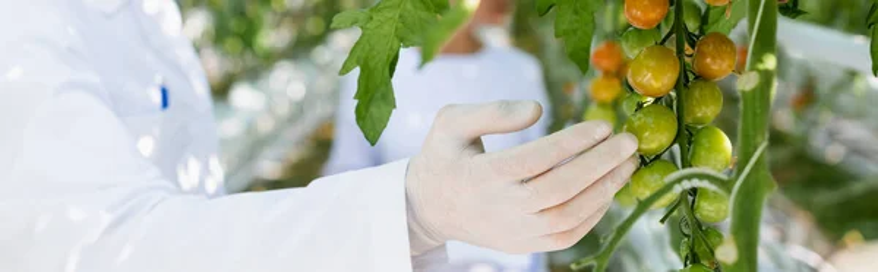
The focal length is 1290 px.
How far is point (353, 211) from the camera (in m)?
1.099
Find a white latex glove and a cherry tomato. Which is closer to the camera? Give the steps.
White latex glove: pixel (502, 186), depth ~ 101.4 cm
Cherry tomato: pixel (653, 129), depth ~ 91.0 cm
Comparison: 91.0 < 101.4
Closer: cherry tomato
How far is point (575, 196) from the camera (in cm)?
102.2
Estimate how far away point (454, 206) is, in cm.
105.4
